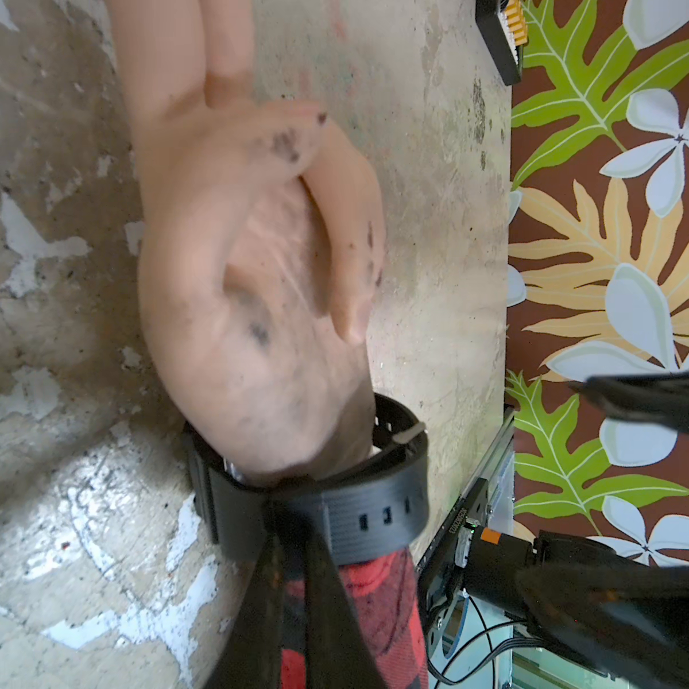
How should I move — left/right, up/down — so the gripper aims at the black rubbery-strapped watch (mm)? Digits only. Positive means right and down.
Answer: (17, -8)
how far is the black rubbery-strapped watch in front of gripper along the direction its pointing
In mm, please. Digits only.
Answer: 7
